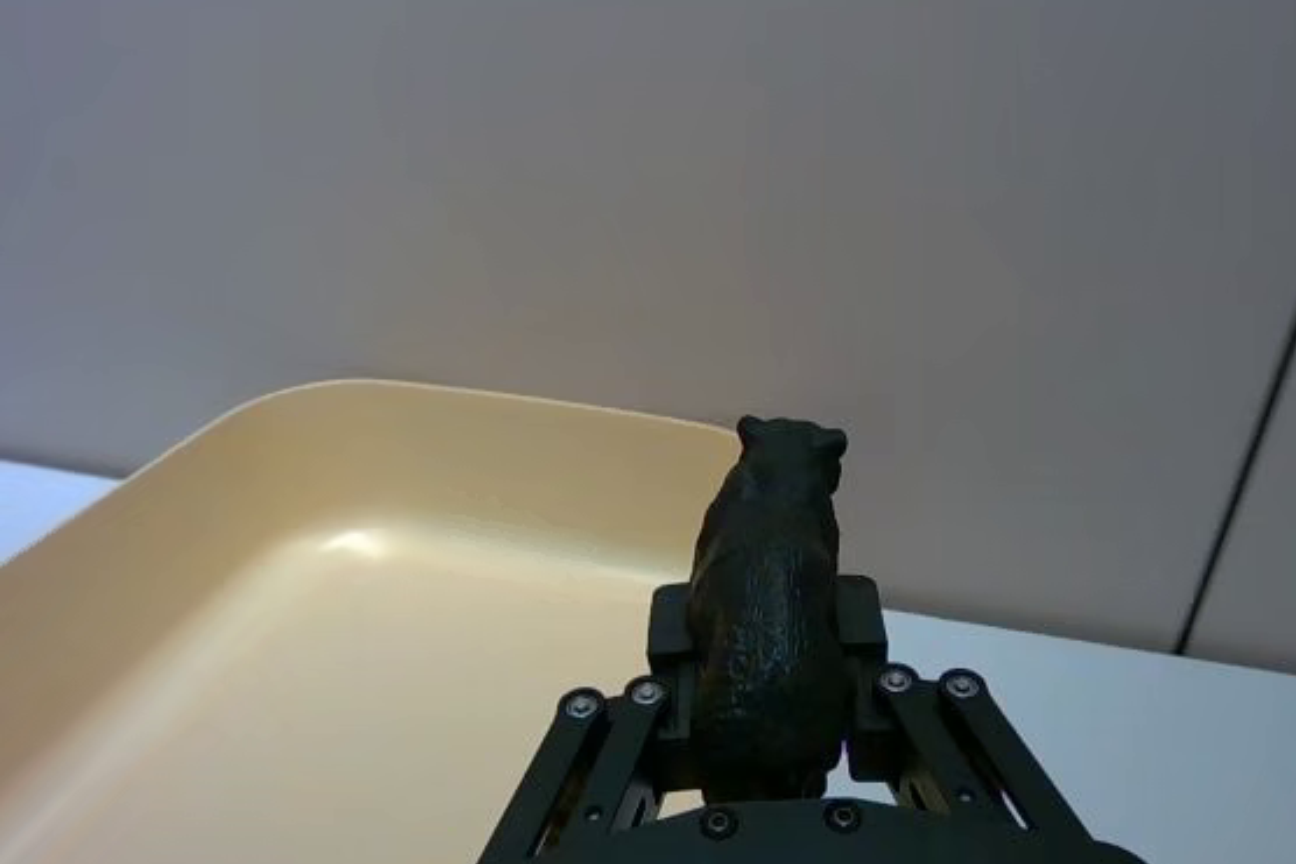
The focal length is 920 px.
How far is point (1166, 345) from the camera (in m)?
0.330
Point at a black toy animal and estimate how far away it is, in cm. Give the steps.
Pixel: (770, 534)
Opposite edges: (688, 610), (835, 609)
Apparent size = √((835 - 688)² + (610 - 609)²) = 147 px
Physical size ≈ 2.5 cm
Distance = focal length × physical size / apparent size = 920 × 2.5 / 147 = 15.6 cm
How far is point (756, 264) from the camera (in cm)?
34.8
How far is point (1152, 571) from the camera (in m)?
0.383
